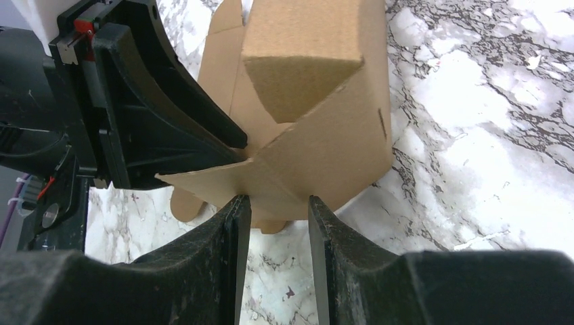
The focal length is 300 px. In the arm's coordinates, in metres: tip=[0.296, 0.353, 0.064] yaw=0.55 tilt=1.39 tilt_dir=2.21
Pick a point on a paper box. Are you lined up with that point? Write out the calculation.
Paper box: at (298, 87)
Spot straight below the gripper: (278, 201)
Error right in the picture ~ 0.033 m
Error up in the picture ~ 0.025 m
Picture right, in the arm's axes = (cos(yaw), sin(yaw)) = (cos(0.55), sin(0.55)) = (0.853, 0.523)
Picture up, in the arm's axes = (-sin(yaw), cos(yaw)) = (-0.523, 0.853)
Move = error right * picture right + error up * picture up = 0.033 * (0.853, 0.523) + 0.025 * (-0.523, 0.853) = (0.015, 0.039) m
New position = tip + move = (0.296, 0.353) + (0.015, 0.039) = (0.311, 0.392) m
Length of the move = sqrt(0.015**2 + 0.039**2) = 0.042 m
Lined up (within 0.02 m)? 0.042 >= 0.02, so no
